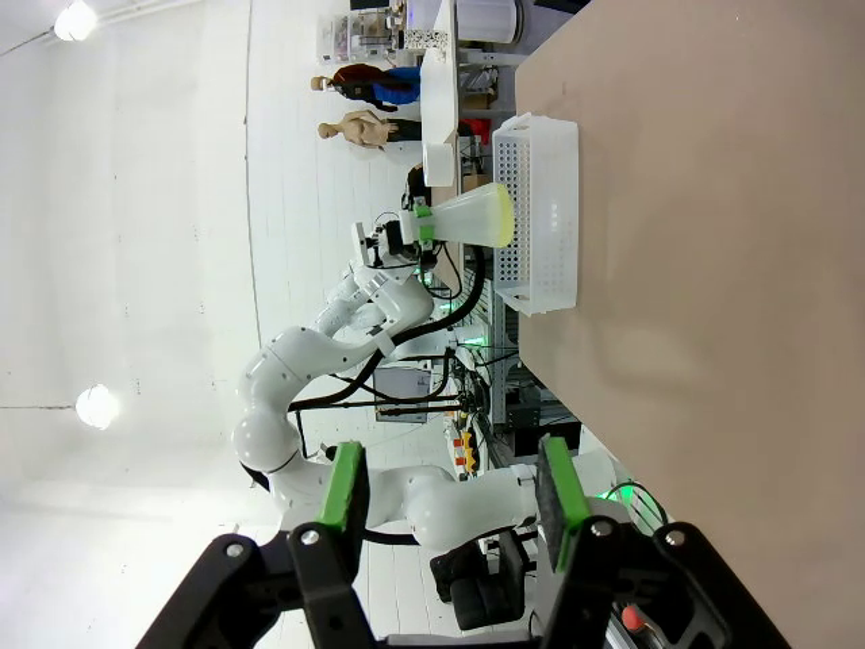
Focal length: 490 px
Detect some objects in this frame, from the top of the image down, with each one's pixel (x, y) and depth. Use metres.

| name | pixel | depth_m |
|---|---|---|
| clear plastic container | [333, 31] | 3.564 |
| cardboard box | [472, 102] | 3.978 |
| shirtless male doll | [365, 129] | 3.968 |
| white plastic basket | [535, 157] | 0.618 |
| black office chair | [479, 601] | 2.358 |

